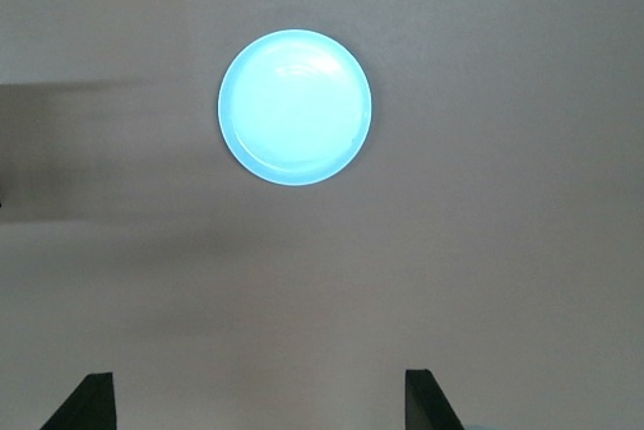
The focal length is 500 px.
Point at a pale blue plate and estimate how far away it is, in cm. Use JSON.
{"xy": [295, 106], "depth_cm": 61.2}
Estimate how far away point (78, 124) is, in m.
0.612
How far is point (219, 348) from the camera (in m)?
0.686
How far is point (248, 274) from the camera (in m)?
0.662
